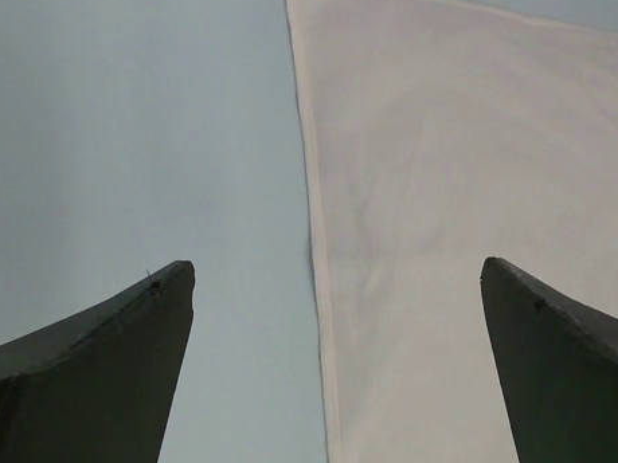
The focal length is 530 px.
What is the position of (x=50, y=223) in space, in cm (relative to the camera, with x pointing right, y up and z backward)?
(-16.1, 0.5, -33.6)

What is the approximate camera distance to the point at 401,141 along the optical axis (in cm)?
43.2

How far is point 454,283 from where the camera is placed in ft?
1.44

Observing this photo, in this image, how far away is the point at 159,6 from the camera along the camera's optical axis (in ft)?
1.22

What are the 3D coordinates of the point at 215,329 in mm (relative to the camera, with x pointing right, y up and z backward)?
(-63, -67, -366)

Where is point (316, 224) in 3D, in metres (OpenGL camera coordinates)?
(0.006, 0.005, -0.398)

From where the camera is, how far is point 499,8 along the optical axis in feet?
1.59

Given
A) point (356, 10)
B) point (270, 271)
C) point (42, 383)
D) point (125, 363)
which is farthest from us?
point (356, 10)

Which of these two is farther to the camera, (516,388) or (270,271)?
(270,271)

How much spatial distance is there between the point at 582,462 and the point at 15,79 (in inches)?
14.36

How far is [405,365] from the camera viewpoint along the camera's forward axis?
414mm

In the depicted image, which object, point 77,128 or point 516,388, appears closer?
point 516,388

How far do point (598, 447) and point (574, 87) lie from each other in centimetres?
51.7

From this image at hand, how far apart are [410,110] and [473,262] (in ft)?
0.46

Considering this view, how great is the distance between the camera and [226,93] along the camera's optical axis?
0.38m

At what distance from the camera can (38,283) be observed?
33.1cm

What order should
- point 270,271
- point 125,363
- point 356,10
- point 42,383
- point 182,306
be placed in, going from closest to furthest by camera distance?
point 42,383 < point 125,363 < point 182,306 < point 270,271 < point 356,10

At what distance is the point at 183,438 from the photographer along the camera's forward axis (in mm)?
353

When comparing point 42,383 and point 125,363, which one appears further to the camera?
point 125,363

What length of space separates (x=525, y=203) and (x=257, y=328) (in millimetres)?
273

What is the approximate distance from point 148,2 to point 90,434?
348 millimetres

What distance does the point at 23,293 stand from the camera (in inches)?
12.92

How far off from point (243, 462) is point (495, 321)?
11.00 inches
